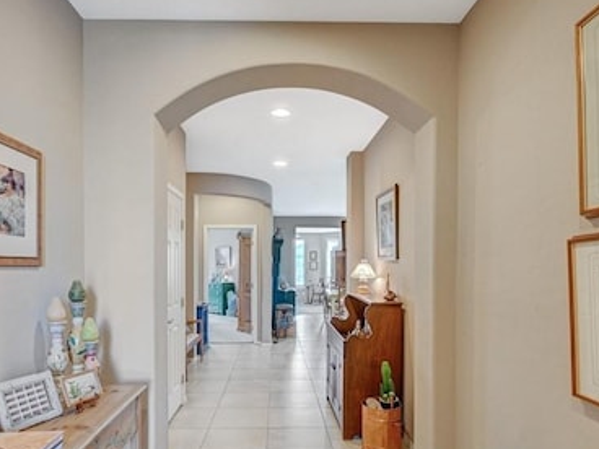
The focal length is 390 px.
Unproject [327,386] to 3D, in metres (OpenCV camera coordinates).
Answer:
(0.31, 1.86, 4.19)

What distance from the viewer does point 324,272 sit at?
15431mm

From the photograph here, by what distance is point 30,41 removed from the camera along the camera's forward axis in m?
1.84

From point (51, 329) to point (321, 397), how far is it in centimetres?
320

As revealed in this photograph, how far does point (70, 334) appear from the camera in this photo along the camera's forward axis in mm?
1828

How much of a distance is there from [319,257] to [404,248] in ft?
40.2

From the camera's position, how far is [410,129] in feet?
8.84

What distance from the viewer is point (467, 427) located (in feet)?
6.78

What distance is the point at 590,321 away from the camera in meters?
1.29

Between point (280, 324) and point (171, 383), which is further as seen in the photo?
point (280, 324)

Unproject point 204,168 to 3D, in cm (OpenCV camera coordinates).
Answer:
(-150, -82, 605)

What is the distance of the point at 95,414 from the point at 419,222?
2094mm

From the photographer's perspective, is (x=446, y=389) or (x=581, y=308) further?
(x=446, y=389)

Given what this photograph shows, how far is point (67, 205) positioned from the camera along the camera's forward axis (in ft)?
6.75

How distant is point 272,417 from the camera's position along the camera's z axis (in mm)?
3550

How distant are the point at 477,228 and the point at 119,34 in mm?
2289

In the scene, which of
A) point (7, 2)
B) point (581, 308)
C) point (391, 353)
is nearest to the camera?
point (581, 308)

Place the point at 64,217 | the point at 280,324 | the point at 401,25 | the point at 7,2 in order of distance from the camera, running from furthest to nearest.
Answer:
the point at 280,324, the point at 401,25, the point at 64,217, the point at 7,2

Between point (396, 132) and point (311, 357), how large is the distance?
13.1ft

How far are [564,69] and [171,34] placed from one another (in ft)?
6.42

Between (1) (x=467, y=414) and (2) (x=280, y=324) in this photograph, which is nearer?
(1) (x=467, y=414)

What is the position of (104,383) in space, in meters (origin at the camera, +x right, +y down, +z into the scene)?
(-1.13, 0.93, 2.07)

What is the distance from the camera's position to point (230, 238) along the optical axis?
36.3ft
